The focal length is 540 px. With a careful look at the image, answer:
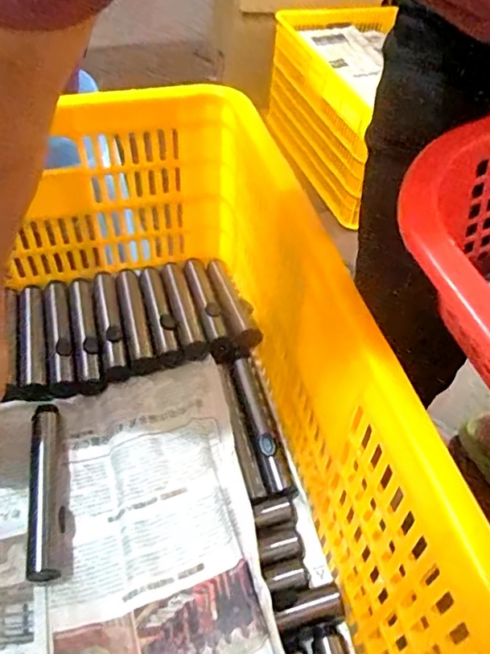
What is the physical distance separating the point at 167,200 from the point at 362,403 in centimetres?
35.8

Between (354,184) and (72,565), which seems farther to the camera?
(354,184)

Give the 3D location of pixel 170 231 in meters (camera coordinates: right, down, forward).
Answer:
(-0.085, -0.110, 0.627)

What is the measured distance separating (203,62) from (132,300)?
60.43 inches

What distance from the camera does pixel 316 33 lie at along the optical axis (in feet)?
4.903

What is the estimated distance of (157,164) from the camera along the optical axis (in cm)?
56.0

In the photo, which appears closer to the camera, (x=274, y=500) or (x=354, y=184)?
(x=274, y=500)

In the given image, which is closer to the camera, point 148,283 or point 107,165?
point 107,165

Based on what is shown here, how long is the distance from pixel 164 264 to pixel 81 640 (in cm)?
39.6

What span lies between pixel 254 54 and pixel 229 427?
136.3 centimetres

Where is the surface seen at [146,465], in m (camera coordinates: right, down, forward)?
(-0.088, 0.124, 0.494)

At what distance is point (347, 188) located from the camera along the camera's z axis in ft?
4.221

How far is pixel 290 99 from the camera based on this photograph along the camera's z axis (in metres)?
1.469

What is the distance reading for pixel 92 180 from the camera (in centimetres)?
54.9

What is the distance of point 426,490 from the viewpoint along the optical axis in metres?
0.273

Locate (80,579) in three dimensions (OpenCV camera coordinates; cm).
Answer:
(-13.2, 20.2, 44.1)

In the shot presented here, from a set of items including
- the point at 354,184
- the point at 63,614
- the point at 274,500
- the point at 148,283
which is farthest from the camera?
the point at 354,184

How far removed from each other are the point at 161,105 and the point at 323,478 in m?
0.371

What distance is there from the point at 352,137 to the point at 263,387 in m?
0.872

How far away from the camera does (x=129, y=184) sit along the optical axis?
0.570 m

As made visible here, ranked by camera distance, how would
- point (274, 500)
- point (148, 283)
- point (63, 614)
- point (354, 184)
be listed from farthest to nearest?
point (354, 184)
point (148, 283)
point (274, 500)
point (63, 614)

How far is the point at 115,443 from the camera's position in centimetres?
50.9

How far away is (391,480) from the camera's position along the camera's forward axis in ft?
1.018
